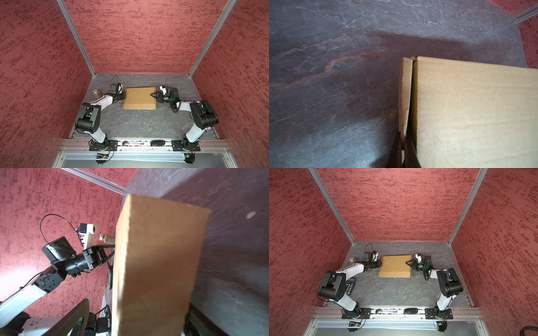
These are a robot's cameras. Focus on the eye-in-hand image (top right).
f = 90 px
Operator: How should the TCP move vertically in its camera image, up or down, to point straight at the lid at column 473, row 108? Answer in a sentence.
Robot: Seen from the hand camera, aiming at the lid at column 473, row 108 calls for a shift up.
Operator: How far forward along the tool axis does the lid at column 473, row 108 sit relative to the gripper's fingertips? Measure in inches. No need to be exact. Answer in a sentence.
Robot: In the gripper's forward direction, the gap from the tips to the lid at column 473, row 108 measures 1 inch.
Operator: How big is the sideways gap from the hand to the lid at column 473, row 108, and which way? Measure in inches. No need to be exact. Answer in a sentence.
Robot: Measured left/right from the fingertips, the lid at column 473, row 108 sits 3 inches right.
